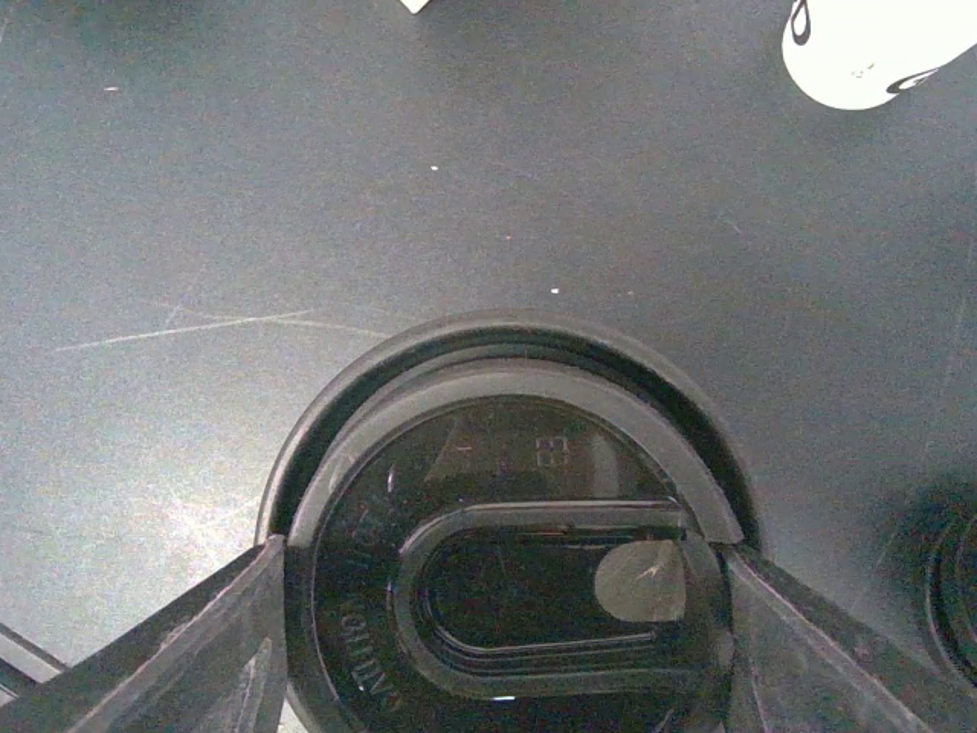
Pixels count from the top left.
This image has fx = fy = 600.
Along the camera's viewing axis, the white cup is 23 centimetres out.
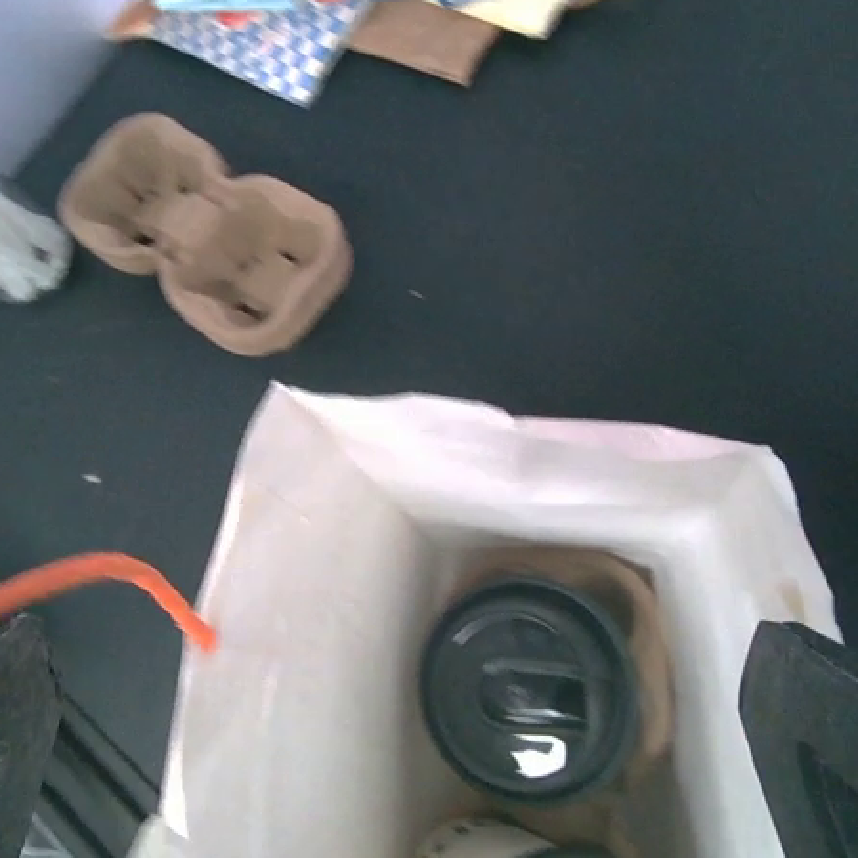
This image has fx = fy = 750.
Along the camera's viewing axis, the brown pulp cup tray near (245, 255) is 50 centimetres out.
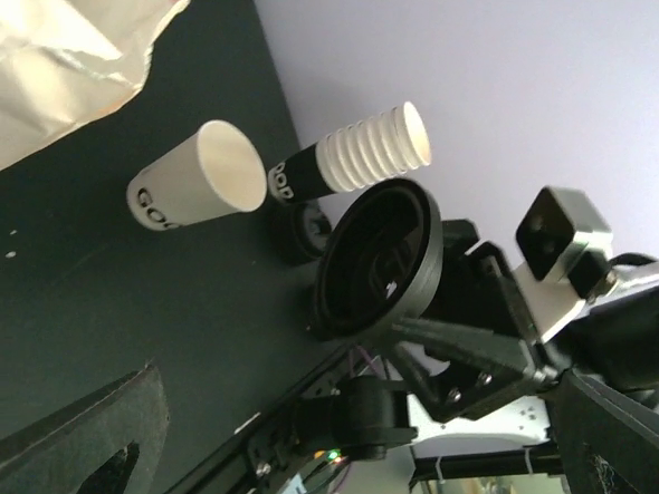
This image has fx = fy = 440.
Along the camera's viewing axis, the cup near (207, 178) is 36 centimetres out.
